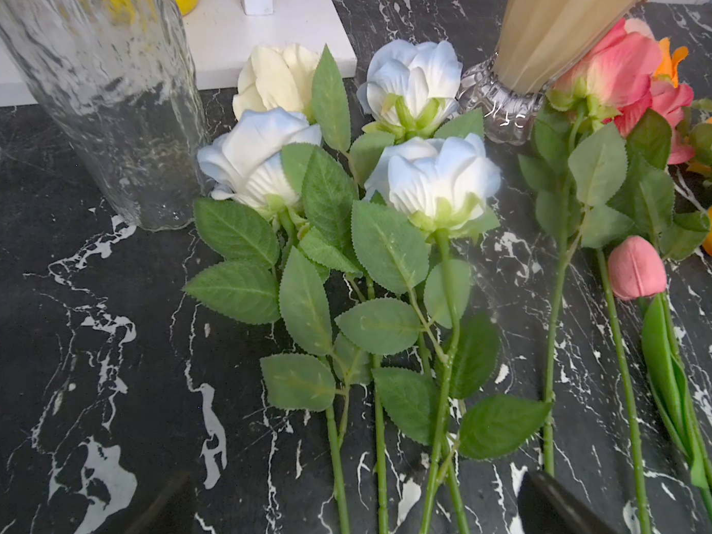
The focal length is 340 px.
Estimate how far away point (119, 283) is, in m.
0.216
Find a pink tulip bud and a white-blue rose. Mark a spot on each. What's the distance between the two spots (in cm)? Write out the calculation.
Pink tulip bud: pixel (638, 278), depth ≈ 25.5 cm
White-blue rose: pixel (409, 90), depth ≈ 25.5 cm
Difference across the image ≈ 21.4 cm
Depth difference = 25.5 - 25.5 = 0.0 cm
Total distance = sqrt(difference across the image^2 + depth difference^2) = sqrt(21.4^2 + 0.0^2) = 21.4 cm
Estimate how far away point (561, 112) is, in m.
0.303
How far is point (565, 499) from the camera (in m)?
0.083
